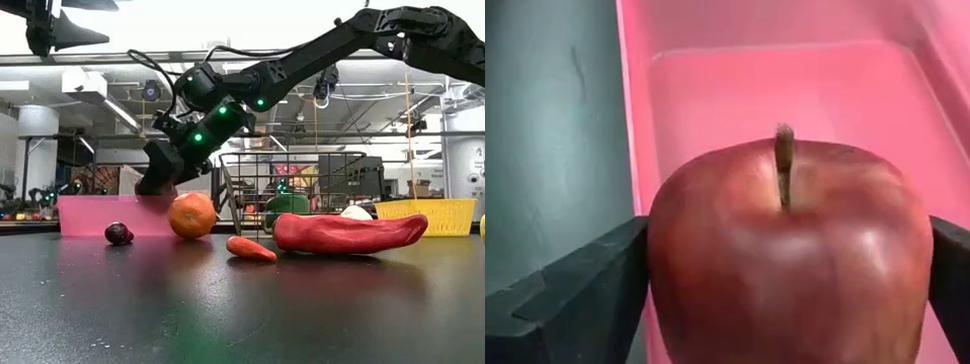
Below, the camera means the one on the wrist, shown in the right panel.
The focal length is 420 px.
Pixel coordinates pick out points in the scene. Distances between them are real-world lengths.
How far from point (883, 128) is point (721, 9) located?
0.357ft

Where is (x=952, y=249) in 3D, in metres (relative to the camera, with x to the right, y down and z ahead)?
(0.048, 0.014, 0.088)

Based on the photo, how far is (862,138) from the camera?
0.733 ft

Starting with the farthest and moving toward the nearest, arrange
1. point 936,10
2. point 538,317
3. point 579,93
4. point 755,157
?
point 936,10 → point 579,93 → point 755,157 → point 538,317

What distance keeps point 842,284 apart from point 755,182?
0.028 metres

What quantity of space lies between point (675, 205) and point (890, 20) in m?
0.226

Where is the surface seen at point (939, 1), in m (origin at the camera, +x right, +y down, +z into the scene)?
(0.123, -0.105, 0.235)

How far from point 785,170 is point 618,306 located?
1.75 inches

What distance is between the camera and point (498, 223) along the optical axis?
0.603 feet

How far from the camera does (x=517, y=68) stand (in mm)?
223

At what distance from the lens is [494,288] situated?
171 millimetres

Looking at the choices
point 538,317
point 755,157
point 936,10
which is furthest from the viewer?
point 936,10

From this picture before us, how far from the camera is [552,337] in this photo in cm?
6.4

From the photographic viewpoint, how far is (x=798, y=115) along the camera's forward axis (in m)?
0.226

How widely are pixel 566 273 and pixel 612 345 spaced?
19 millimetres

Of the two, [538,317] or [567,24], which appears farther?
[567,24]

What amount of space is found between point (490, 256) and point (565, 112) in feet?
0.245

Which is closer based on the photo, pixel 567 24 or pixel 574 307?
pixel 574 307

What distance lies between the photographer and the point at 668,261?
86 mm

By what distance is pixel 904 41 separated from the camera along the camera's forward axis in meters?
0.260

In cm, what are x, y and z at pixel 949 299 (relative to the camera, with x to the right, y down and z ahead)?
(4.8, 2.5, 9.0)

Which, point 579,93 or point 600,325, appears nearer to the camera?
point 600,325

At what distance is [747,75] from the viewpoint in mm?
237
